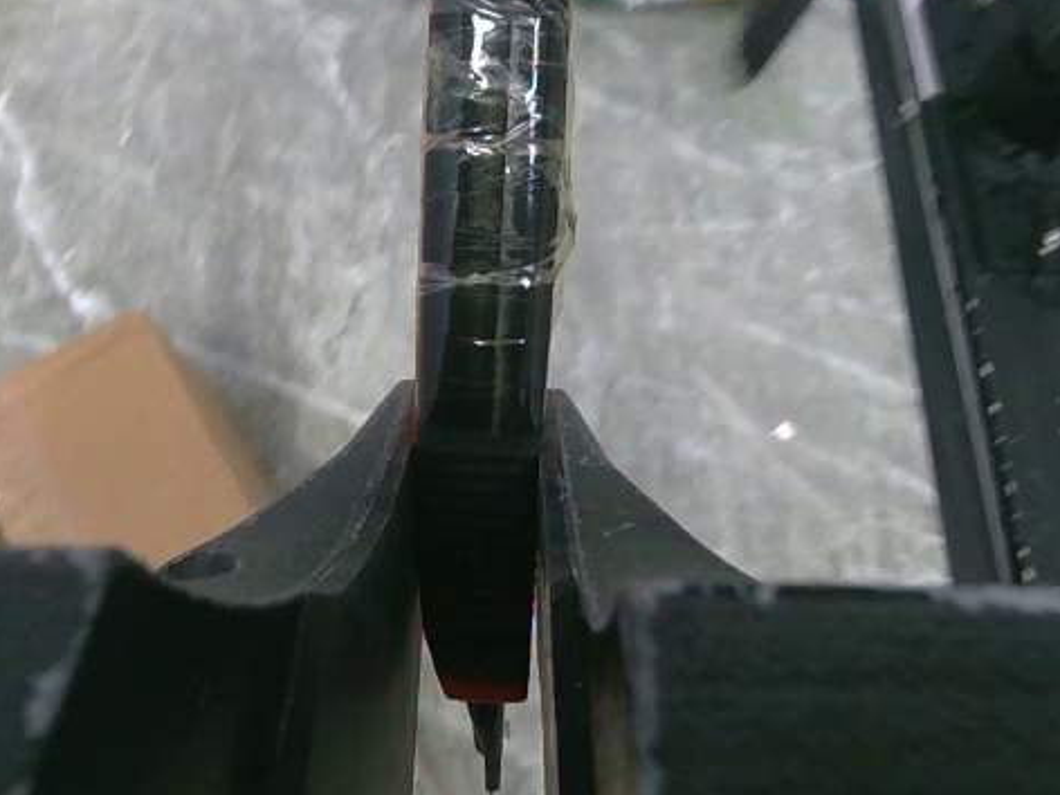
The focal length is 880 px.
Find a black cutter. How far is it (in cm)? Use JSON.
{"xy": [495, 97], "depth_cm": 10.1}
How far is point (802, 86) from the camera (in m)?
0.529
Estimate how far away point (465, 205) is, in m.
0.104
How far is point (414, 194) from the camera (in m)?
0.488
